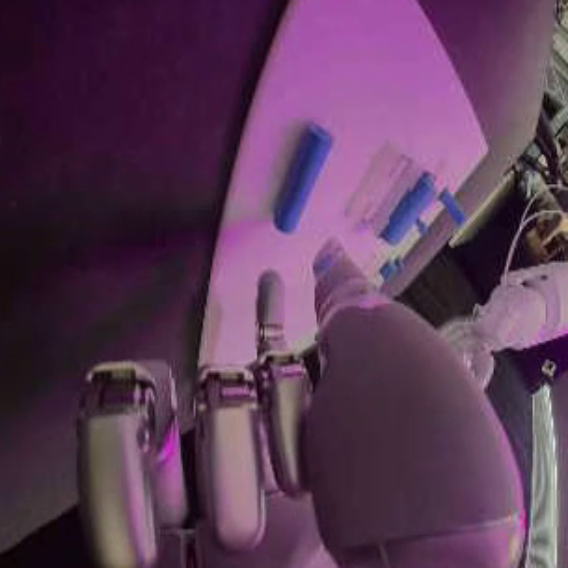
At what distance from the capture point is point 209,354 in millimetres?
221

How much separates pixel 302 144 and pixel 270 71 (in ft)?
0.131

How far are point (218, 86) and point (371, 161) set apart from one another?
0.386 ft

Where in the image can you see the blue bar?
(306, 175)

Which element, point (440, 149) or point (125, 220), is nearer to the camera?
point (125, 220)

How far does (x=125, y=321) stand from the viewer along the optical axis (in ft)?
0.447

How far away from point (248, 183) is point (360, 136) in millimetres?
74

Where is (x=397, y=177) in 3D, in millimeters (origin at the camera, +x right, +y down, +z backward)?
(83, -68, -174)

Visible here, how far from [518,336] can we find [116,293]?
497mm

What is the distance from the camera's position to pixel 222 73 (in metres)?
0.085

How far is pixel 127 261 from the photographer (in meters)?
0.114

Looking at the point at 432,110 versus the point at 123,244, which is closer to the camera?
the point at 123,244

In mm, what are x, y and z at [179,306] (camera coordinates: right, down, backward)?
(-70, 10, -161)

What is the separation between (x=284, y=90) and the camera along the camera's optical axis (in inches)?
3.91

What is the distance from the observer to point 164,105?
81 millimetres

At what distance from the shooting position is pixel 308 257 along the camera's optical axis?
21.0cm

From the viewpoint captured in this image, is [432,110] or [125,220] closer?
[125,220]

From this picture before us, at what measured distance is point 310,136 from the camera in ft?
0.369
